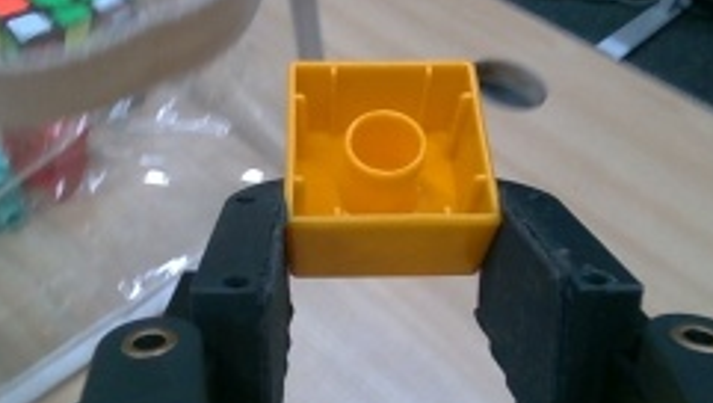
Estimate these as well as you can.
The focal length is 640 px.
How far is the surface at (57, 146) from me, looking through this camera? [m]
approx. 0.284 m
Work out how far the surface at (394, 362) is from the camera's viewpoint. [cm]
approx. 25.2 cm
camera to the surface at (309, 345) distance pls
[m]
approx. 0.251 m
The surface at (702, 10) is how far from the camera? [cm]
approx. 189.7 cm
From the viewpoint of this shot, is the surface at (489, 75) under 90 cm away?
yes
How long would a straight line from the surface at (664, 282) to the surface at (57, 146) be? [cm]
approx. 28.5 cm
